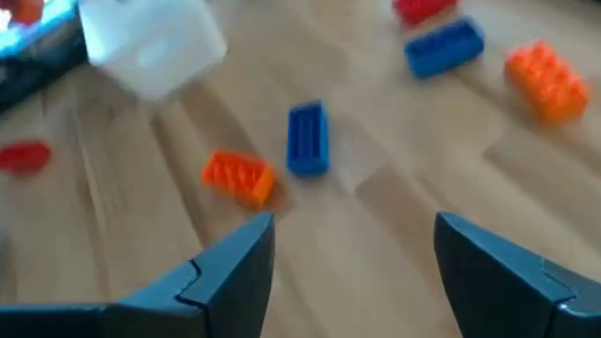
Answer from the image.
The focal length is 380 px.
> If I want a cropped picture showing the orange block located at 550,82 without the blue block located at 451,46, should I cut from the left or right side?
Left.
> Sweeping the orange block located at 550,82 away from the blue block located at 451,46 means moving it which way in the image, left or right?
Right.
